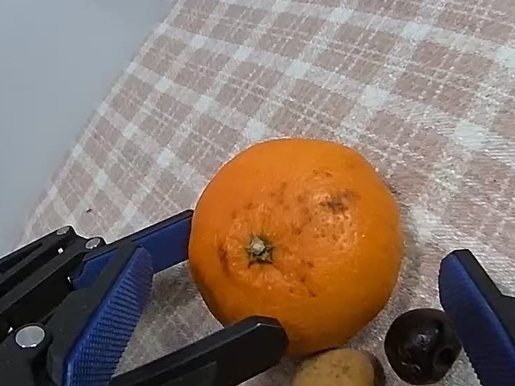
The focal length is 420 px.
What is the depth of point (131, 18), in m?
0.315
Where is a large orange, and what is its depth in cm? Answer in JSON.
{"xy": [296, 230], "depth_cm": 11.6}
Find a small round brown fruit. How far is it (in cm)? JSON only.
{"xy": [331, 384], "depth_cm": 11.3}
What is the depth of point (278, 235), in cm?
11.7
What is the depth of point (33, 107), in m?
0.284
